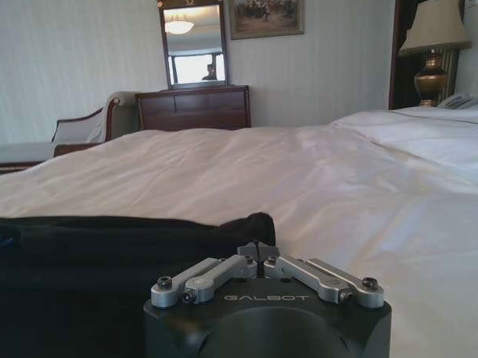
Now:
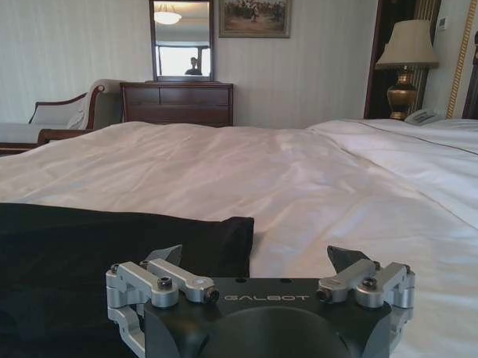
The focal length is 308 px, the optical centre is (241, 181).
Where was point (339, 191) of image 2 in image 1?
[378, 191]
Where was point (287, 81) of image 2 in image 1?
[304, 79]
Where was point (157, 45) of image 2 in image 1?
[171, 56]
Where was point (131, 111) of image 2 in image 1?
[148, 121]
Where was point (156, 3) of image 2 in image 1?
[166, 13]
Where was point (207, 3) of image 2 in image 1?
[217, 6]
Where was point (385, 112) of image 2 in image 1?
[413, 102]
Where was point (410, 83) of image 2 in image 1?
[439, 67]
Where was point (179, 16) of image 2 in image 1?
[191, 25]
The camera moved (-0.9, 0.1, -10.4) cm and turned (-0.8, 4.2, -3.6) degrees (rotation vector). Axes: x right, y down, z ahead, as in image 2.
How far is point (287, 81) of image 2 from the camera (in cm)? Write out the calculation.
Match in image 1: (304, 79)
Lens distortion: small
Without the rotation = (304, 79) rotated by (0.8, -4.2, 3.6) degrees = (287, 79)
Disparity in y = 79 - 81 = -2 px, too small to triangulate
Depth ≈ 361.3 cm
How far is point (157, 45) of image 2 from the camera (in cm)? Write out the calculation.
Match in image 1: (171, 56)
Lens distortion: small
Without the rotation = (171, 56) rotated by (0.8, -4.2, 3.6) degrees = (155, 44)
Disparity in x = 155 - 157 = -2 px, too small to triangulate
Depth ≈ 346.0 cm
